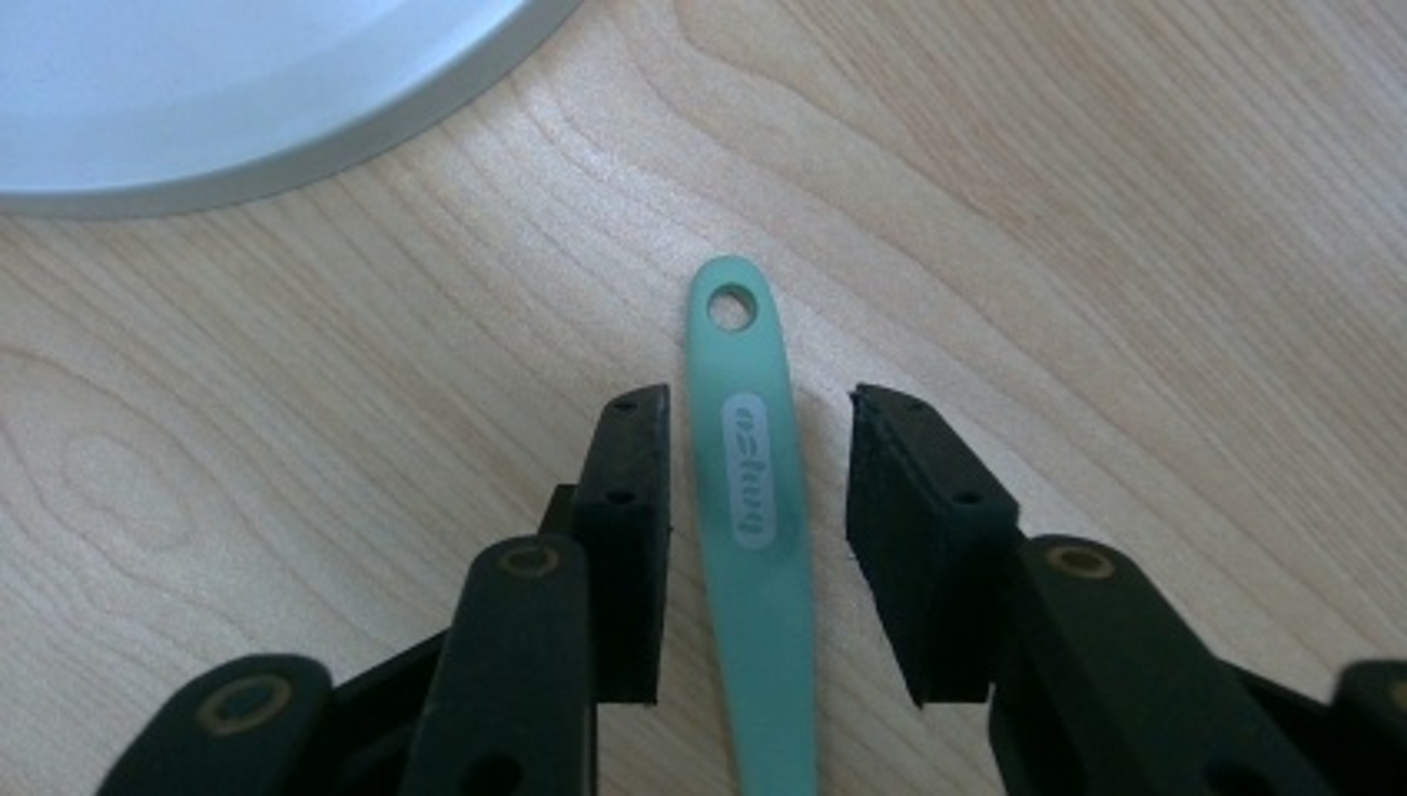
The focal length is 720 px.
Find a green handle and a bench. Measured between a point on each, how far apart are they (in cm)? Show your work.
Green handle: at (754, 499), depth ≈ 11.9 cm
Bench: at (1076, 200), depth ≈ 12.7 cm
Gap across the image ≈ 7.7 cm
Depth gap = 12.7 - 11.9 = 0.8 cm
Distance = sqrt(gap across the image^2 + depth gap^2) = sqrt(7.7^2 + 0.8^2) = 7.7 cm
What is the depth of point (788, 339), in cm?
12.4
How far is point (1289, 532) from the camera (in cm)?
12.8
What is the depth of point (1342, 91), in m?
0.129
